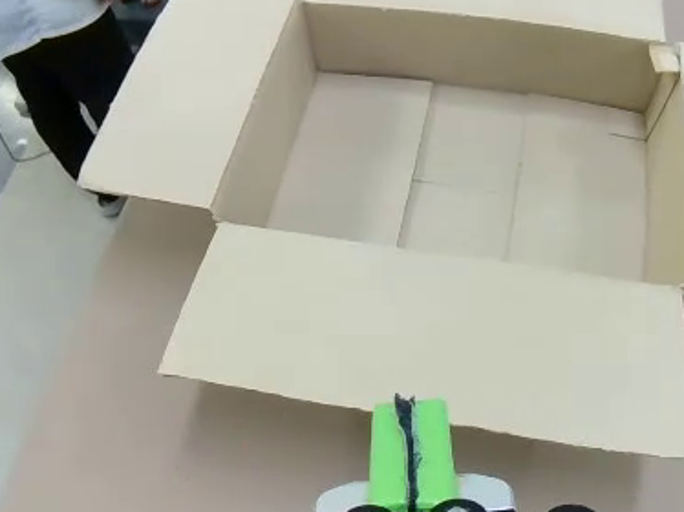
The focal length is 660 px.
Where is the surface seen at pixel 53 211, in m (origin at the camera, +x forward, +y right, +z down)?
(1.762, -0.818, -0.126)

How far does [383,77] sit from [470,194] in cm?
16.8

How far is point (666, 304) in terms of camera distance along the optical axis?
1.379 ft

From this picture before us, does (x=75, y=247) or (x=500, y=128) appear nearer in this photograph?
(x=500, y=128)

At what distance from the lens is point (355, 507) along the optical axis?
11.1cm

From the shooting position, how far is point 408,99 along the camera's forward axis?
25.77 inches

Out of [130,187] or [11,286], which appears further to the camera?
[11,286]

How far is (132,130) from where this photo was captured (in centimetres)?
52.5

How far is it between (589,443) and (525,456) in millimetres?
121

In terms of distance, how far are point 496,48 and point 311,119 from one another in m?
0.196

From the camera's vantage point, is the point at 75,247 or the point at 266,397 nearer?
the point at 266,397

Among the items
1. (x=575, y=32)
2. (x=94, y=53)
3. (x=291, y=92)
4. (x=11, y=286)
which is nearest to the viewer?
(x=575, y=32)

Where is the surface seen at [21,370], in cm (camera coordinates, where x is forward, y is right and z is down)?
(153.8, -81.8, 29.0)

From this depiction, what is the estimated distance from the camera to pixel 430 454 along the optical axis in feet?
0.414

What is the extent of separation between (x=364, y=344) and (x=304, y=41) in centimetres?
34.5

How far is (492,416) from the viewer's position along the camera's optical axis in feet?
1.262

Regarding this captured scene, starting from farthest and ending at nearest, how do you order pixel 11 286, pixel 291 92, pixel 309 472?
pixel 11 286
pixel 291 92
pixel 309 472

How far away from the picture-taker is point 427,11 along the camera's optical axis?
580mm

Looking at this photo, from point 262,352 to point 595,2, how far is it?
0.441m

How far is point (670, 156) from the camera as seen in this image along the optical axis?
520 mm

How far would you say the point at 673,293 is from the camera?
42.4 cm

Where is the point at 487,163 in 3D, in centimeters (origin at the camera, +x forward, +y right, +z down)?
(60.9, 13.6, -8.7)

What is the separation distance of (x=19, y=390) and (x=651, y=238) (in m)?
1.497
